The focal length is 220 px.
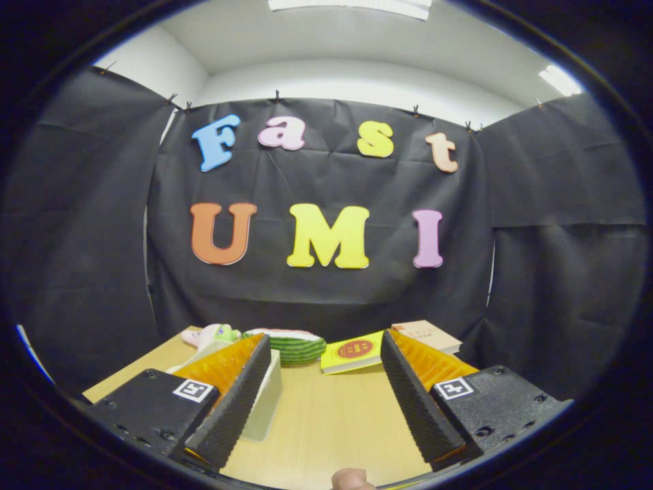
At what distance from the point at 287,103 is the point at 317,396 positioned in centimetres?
156.8

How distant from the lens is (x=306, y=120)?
3.327ft

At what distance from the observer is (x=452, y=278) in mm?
999

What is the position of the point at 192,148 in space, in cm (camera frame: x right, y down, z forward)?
(-76.6, -64.3, 95.9)

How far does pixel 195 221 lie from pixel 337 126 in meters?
0.920

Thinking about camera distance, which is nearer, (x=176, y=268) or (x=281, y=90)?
(x=176, y=268)

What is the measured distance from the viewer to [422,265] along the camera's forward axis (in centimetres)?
98.2

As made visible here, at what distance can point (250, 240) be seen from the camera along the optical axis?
3.089 feet

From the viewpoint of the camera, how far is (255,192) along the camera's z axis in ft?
3.157

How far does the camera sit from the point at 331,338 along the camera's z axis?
0.926 metres

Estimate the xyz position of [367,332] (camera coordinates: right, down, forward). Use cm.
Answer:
(19.6, 47.2, 94.7)

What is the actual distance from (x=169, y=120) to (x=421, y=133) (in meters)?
1.515

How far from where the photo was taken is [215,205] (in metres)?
0.945

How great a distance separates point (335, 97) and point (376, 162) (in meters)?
0.598

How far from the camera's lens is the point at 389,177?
101.3cm

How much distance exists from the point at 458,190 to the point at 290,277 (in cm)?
100.7

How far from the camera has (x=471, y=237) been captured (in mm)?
1002

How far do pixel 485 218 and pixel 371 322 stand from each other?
0.915 metres

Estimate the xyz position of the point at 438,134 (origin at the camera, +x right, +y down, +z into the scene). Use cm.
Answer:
(68.2, -77.1, 103.5)

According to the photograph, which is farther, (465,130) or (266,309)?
(465,130)
